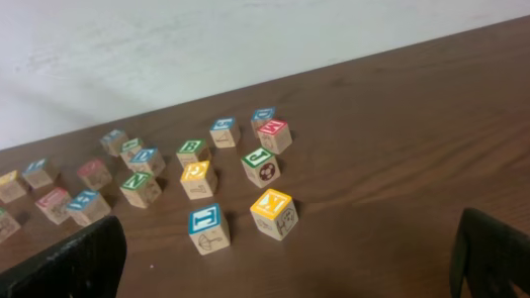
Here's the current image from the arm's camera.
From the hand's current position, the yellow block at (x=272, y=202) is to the left.
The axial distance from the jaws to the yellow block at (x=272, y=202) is seventeen centimetres.
